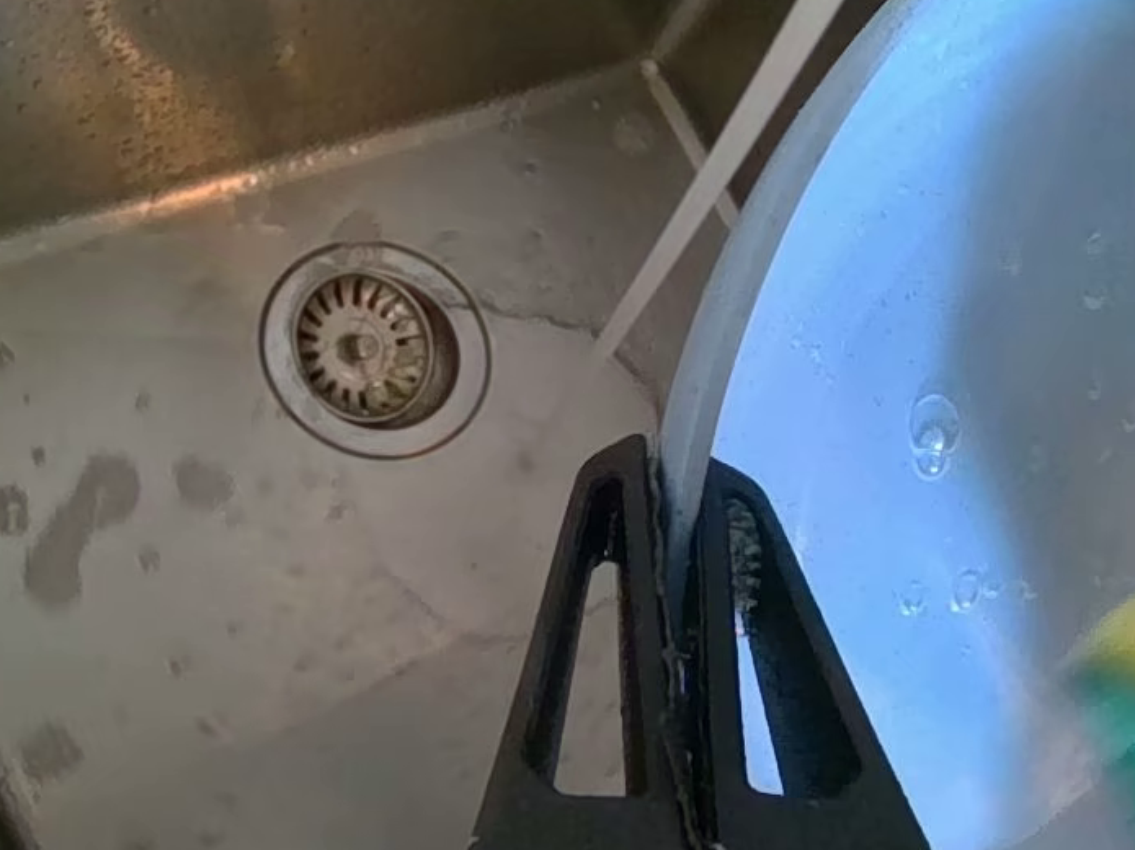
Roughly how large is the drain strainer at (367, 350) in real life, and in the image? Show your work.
True span ≈ 11.5 cm
Edge pixels: (262, 350), (487, 350)
Span in the image = 487 - 262 = 225 px
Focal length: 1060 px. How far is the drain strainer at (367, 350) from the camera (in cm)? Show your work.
Distance from the camera = focal length × true span / span in the image = 1060 × 11.5 / 225 = 54.2 cm
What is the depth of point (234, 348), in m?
0.516
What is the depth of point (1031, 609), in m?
0.199
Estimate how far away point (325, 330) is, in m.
0.534
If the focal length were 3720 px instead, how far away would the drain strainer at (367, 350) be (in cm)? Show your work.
Distance from the camera = focal length × true span / span in the image = 3720 × 11.5 / 225 = 190.1 cm
